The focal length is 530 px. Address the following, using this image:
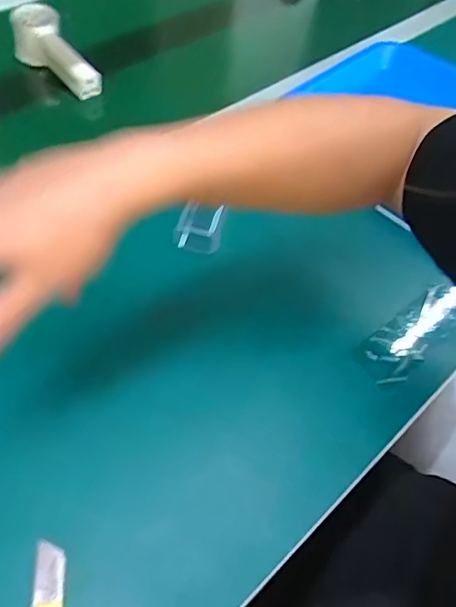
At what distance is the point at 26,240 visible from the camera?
0.28m

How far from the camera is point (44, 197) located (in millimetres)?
275

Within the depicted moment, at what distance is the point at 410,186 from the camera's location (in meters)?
0.33

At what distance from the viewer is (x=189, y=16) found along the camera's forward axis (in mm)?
1269

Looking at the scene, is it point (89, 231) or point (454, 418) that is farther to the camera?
point (454, 418)

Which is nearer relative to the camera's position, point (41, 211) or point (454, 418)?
point (41, 211)

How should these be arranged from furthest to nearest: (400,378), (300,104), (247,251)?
1. (247,251)
2. (400,378)
3. (300,104)

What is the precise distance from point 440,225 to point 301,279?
0.575ft

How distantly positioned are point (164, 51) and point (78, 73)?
95.4cm

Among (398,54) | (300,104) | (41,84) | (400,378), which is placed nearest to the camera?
(300,104)

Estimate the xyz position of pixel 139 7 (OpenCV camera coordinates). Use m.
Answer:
(-0.221, -0.738, 1.256)

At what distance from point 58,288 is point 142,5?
1.21m

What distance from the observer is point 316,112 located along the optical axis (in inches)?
12.80

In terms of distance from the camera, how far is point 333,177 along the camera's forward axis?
0.33 m

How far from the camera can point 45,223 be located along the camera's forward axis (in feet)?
0.91

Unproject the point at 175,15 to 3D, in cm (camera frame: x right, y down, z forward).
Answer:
(-13.1, -72.6, 127.5)

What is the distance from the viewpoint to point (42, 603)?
0.33m

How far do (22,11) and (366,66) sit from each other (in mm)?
458

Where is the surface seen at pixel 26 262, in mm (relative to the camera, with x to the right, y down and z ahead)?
(-110, -23, 284)

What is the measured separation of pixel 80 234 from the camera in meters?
0.28

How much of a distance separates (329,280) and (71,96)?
42.3 cm
